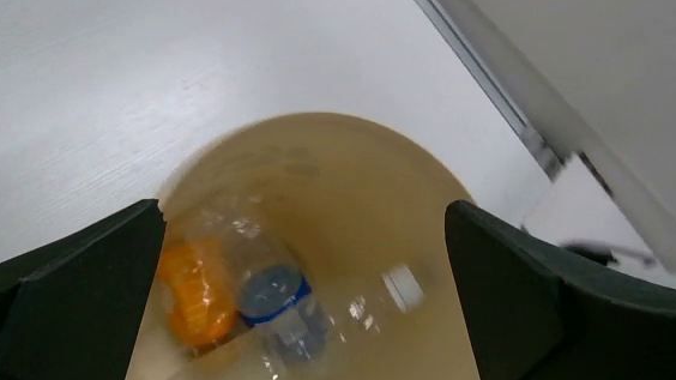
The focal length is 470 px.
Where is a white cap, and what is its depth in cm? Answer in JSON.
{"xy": [404, 288], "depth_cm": 37.7}
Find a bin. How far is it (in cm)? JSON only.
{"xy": [354, 193], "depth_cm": 37.1}
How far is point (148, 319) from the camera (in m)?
0.400
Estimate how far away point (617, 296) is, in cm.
7.1
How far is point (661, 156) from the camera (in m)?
0.674
